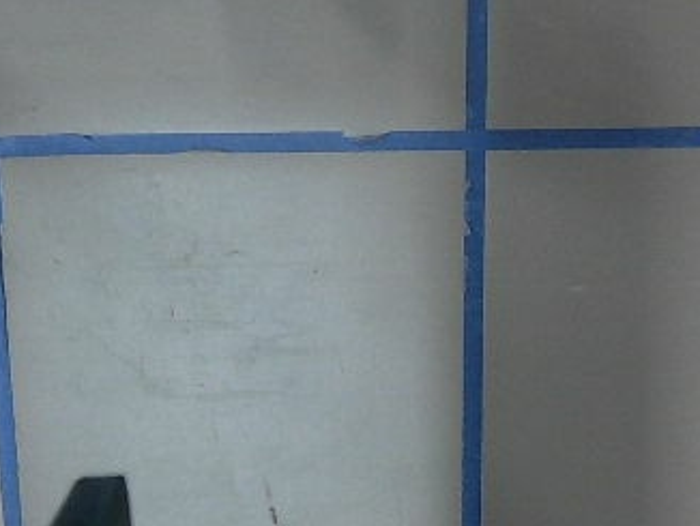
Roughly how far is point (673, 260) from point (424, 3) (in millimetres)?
173

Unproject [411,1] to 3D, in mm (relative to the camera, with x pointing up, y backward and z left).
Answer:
(123, -471, -29)

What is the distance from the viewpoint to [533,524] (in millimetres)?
517

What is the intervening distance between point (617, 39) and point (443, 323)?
0.522 ft

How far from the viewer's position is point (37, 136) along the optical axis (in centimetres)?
49.2

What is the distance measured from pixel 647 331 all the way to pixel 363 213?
0.15m

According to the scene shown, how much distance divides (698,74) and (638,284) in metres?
0.10

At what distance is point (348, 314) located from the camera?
19.74 inches

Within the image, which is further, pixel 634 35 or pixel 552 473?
pixel 552 473

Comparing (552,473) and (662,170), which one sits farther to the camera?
(552,473)

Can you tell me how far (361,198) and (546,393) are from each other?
135 millimetres

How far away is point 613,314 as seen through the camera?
19.47 inches

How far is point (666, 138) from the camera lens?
477mm

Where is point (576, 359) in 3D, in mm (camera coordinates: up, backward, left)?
(-48, -500, -113)

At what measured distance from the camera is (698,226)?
48.4 centimetres

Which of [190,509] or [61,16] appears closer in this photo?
[61,16]

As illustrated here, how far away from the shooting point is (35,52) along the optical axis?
1.590 ft

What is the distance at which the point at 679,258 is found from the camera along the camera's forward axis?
0.49 m

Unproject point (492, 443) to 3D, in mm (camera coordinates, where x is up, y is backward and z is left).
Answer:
(-91, -510, -72)

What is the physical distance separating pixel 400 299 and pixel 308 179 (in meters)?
0.07

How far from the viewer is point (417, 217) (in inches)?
19.31
